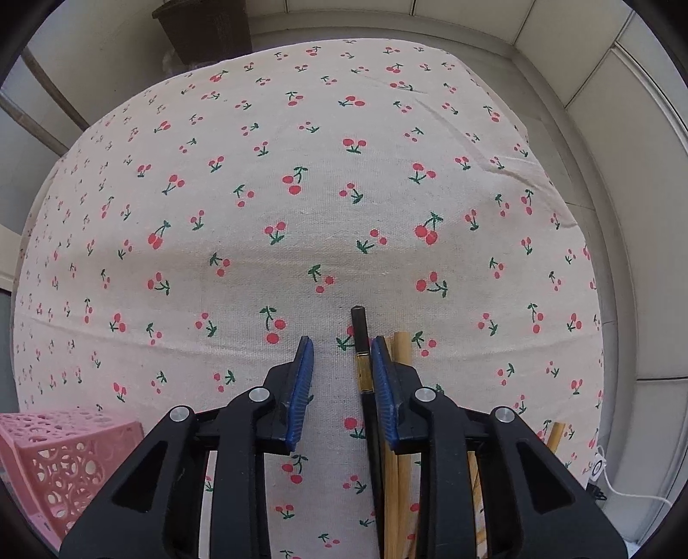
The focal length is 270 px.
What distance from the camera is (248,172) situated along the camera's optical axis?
13.6 centimetres

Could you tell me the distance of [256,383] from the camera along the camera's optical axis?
118 millimetres

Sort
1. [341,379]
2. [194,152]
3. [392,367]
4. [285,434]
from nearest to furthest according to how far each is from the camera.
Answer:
1. [285,434]
2. [392,367]
3. [341,379]
4. [194,152]

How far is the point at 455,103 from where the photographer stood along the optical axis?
15.4 centimetres

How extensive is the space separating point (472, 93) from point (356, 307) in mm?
197

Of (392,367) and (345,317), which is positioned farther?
(345,317)

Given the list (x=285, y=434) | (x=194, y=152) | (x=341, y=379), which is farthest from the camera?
(x=194, y=152)

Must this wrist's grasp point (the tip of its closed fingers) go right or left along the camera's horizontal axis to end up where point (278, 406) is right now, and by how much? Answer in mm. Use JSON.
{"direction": "left", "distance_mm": 20}

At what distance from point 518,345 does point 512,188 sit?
0.323 ft

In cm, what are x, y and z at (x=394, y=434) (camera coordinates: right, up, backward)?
(1.5, -4.4, -6.6)

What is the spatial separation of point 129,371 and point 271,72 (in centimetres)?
24.1

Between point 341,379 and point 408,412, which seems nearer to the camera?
point 408,412

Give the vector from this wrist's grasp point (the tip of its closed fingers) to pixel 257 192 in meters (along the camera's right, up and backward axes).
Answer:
(-0.046, 0.082, -0.002)

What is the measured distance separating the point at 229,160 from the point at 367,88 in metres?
0.110

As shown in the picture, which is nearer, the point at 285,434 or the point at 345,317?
the point at 285,434

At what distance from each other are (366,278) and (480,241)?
0.068 meters

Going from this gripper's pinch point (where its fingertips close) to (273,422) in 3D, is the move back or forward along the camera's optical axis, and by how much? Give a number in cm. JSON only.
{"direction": "back", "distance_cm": 6.1}

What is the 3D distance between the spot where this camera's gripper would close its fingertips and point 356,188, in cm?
8.3

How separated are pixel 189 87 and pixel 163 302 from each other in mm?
192

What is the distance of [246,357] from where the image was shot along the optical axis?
121 millimetres

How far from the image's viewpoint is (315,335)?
0.123m

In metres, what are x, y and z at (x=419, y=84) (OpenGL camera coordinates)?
(0.059, 0.153, -0.158)

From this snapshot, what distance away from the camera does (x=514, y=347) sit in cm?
12.4

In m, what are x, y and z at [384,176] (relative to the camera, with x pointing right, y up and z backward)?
(0.022, 0.056, -0.136)

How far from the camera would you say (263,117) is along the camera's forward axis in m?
0.147

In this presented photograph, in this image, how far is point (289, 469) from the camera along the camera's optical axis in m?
0.109

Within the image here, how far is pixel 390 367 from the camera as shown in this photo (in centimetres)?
9.5
